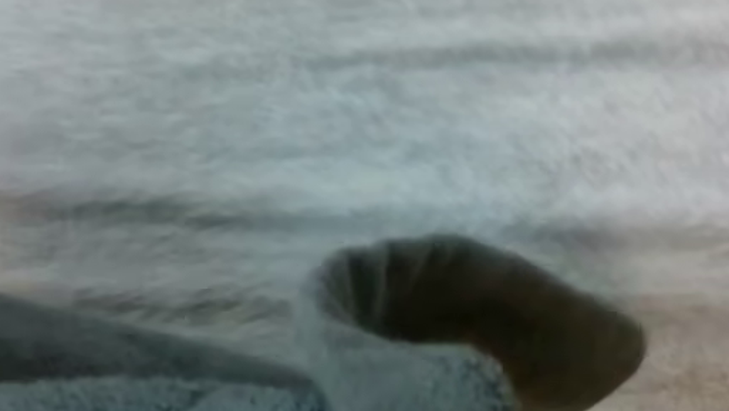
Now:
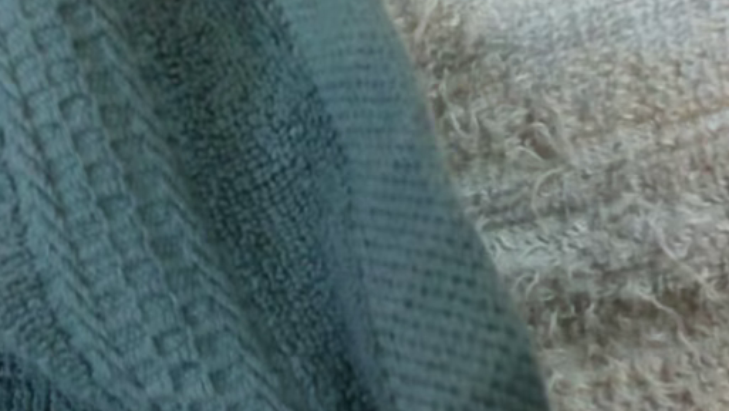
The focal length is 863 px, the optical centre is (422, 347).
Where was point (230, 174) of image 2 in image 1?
out of view
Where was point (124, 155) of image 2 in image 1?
out of view
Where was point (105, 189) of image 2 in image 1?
out of view
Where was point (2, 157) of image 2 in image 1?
out of view
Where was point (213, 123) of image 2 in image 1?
out of view
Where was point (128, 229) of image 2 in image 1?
out of view
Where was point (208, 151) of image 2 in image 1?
out of view
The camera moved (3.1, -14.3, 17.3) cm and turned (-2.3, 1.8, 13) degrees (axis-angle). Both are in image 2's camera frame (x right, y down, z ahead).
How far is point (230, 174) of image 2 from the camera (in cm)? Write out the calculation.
In image 1: out of view, so can't triangulate
Depth by eye ≈ 14.8 cm
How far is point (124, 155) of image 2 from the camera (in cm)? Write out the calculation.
In image 1: out of view, so can't triangulate
Depth by eye ≈ 14.6 cm
